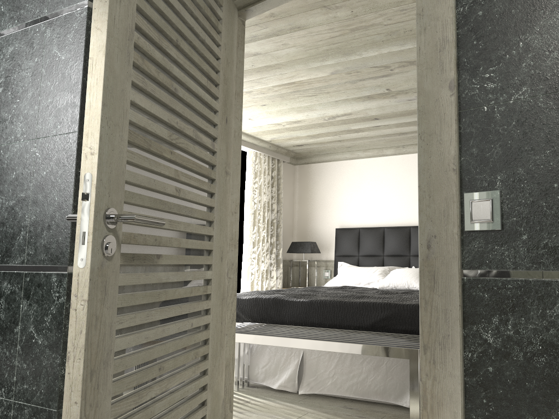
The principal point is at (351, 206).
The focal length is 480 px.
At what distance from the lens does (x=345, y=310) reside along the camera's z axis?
13.0 feet

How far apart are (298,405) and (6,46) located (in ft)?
9.78

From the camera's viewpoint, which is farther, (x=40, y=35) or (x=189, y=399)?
(x=40, y=35)

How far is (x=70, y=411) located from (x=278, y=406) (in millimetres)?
2590

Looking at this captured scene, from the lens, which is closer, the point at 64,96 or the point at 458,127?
the point at 458,127

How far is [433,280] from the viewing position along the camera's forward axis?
1.64 m

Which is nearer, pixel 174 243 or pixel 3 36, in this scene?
pixel 174 243

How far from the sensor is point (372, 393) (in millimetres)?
3720

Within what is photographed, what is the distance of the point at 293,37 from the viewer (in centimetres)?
361

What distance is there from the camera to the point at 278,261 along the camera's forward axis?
708 cm

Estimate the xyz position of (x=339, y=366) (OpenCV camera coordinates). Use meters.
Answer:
(-0.09, 1.31, 3.89)

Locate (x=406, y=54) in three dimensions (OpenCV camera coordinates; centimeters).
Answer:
(45, -124, 389)

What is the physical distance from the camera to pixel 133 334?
1550mm

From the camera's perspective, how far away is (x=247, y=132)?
6262 millimetres

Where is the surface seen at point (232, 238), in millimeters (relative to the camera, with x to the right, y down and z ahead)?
(-610, 168, 2449)

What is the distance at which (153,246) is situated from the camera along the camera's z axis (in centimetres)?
170

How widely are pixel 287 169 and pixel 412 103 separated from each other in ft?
10.3

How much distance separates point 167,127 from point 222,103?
552 mm

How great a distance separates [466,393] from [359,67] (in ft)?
10.4

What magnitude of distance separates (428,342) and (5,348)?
1775mm

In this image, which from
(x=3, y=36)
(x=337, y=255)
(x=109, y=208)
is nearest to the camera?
(x=109, y=208)

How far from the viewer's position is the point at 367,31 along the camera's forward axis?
3504mm

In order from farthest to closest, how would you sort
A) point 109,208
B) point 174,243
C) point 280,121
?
1. point 280,121
2. point 174,243
3. point 109,208
